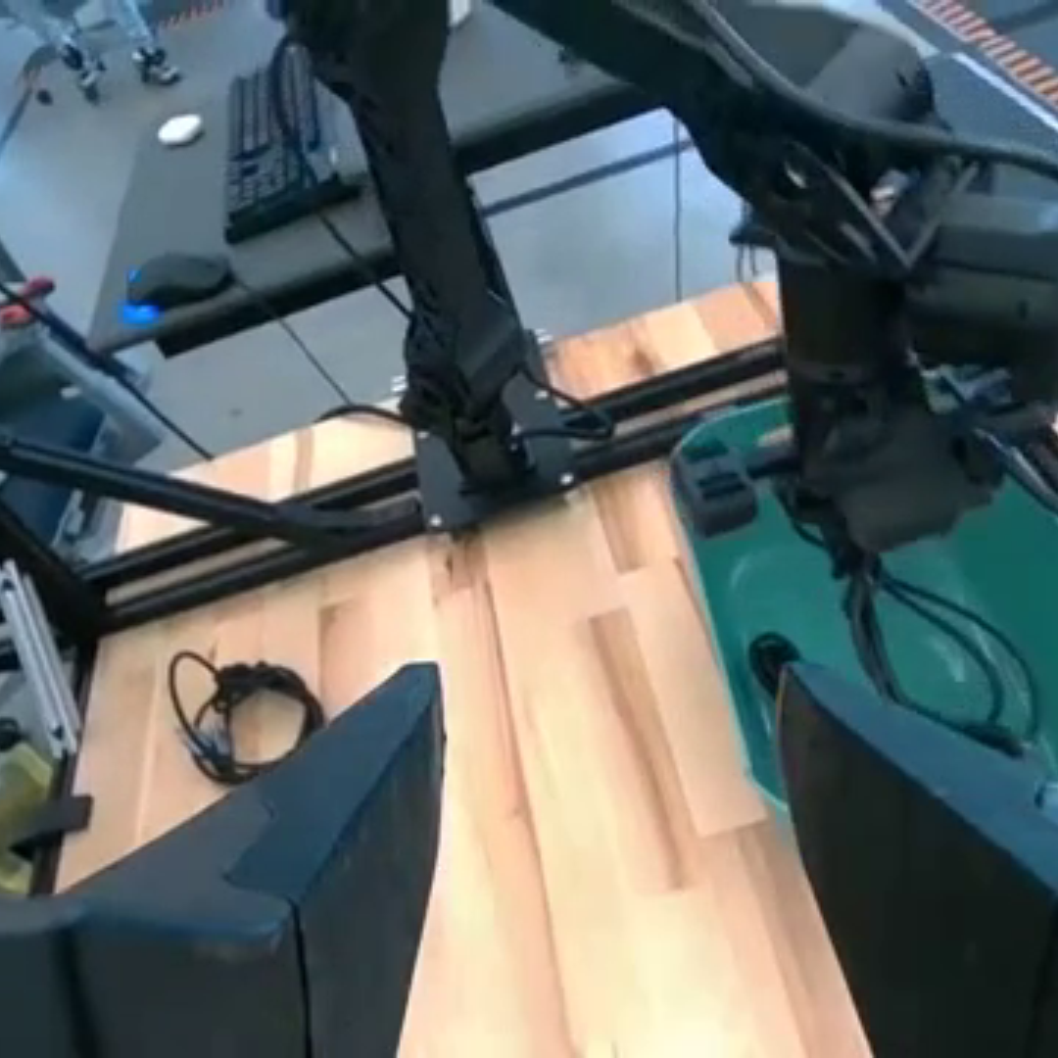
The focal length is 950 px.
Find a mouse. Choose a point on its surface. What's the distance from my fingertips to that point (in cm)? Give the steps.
Where the fingertips would meet: pixel (624, 695), depth ≈ 10.9 cm
Mouse: pixel (177, 280), depth ≈ 100.3 cm
Ahead = object depth - fingertip depth = 100.3 - 10.9 = 89.4 cm
Right of the fingertips ≈ -38.7 cm
Down from the fingertips ≈ -28.8 cm
Straight-line distance = √(ahead² + right² + down²) = √(89.4² + (-38.7)² + (-28.8)²) = 101.6 cm
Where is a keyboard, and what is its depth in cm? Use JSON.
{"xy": [283, 180], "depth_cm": 106.2}
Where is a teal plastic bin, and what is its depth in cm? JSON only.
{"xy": [1006, 562], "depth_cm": 54.8}
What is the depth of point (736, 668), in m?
0.61
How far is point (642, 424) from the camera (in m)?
0.79
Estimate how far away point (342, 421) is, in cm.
90.1
